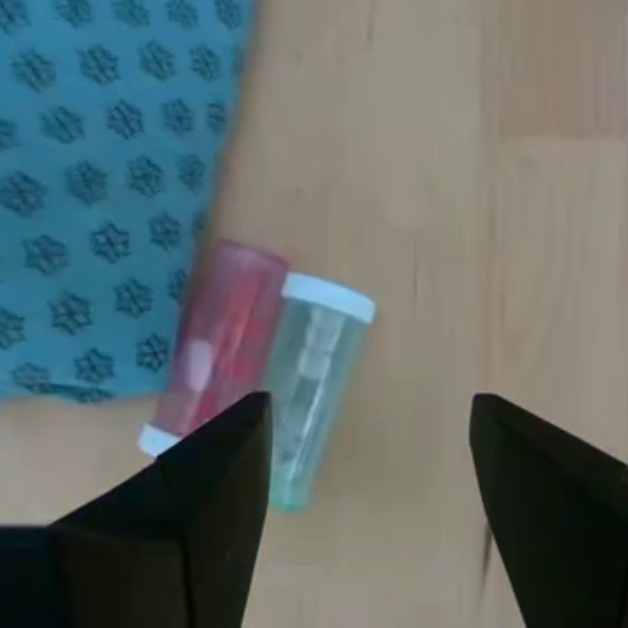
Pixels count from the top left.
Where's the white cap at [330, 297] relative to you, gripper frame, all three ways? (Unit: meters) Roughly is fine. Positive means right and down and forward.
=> (-0.01, +0.00, +0.06)
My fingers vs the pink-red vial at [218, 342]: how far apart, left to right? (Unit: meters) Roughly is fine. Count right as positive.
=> -0.04
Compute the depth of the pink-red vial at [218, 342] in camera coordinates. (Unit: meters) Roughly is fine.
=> 0.16
